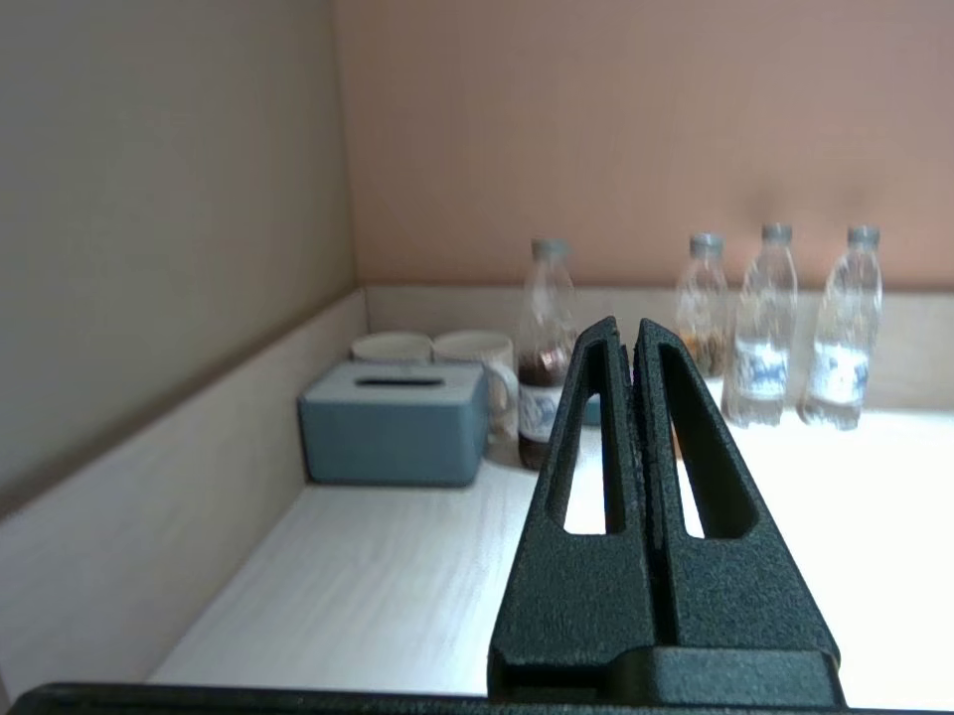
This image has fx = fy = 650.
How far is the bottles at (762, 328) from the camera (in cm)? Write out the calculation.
True size: about 23.0 cm
Endpoints: (751, 425), (775, 225)
Size in pixels = sqrt((775 - 751)^2 + (425 - 225)^2) = 201 px
Distance from the camera = focal length * true size / size in pixels = 650 * 23.0 / 201 = 74.4 cm
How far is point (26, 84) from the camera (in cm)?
32.6
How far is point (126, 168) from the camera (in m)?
0.395
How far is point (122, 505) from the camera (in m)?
0.378
